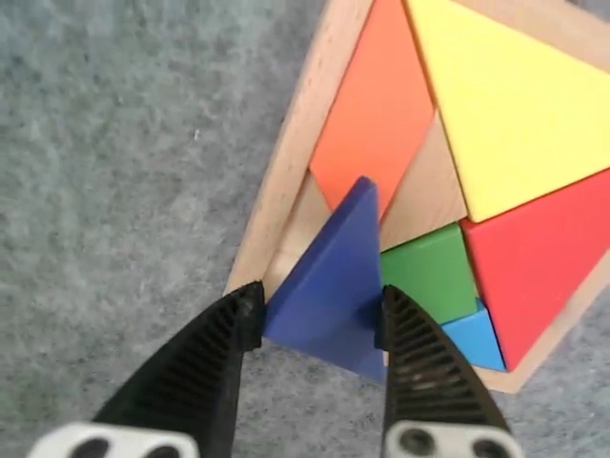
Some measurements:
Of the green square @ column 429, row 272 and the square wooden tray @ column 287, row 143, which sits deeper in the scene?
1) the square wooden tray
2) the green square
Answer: 2) the green square
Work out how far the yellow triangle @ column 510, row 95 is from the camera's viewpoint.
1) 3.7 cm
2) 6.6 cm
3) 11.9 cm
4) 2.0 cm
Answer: 3) 11.9 cm
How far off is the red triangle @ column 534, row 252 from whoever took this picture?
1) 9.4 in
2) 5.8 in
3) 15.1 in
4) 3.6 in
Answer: 2) 5.8 in
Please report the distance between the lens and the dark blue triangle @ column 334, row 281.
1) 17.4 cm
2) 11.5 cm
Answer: 2) 11.5 cm
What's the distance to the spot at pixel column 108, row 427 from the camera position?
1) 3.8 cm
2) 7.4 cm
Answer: 2) 7.4 cm
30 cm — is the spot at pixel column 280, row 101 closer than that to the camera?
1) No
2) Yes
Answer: 2) Yes
